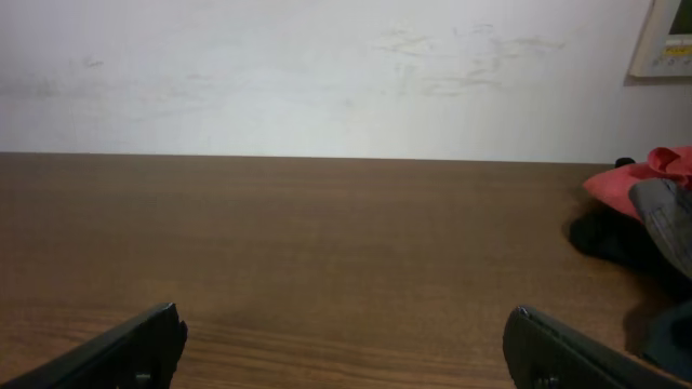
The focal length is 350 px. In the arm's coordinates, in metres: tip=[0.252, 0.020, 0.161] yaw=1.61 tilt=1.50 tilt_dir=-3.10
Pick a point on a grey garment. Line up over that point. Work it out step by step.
Grey garment: pixel (668, 216)
Spot straight below the gripper: below the image
Error right in the image ≈ 0.308 m
Error up in the image ≈ 0.221 m
Image right, in the arm's axes = (cos(yaw), sin(yaw)) = (cos(1.61), sin(1.61)) = (-0.039, 0.999)
Image up, in the arm's axes = (-sin(yaw), cos(yaw)) = (-0.999, -0.039)
Move = error right · image right + error up · image up = 0.308 · (-0.039, 0.999) + 0.221 · (-0.999, -0.039) = (-0.233, 0.299) m
Target = tip + move = (0.252, 0.020) + (-0.233, 0.299) = (0.019, 0.319) m
Distance to move = √((-0.233)² + 0.299²) = 0.379 m
Lined up before the move (within 0.02 m)? 0.379 ≥ 0.02, so no
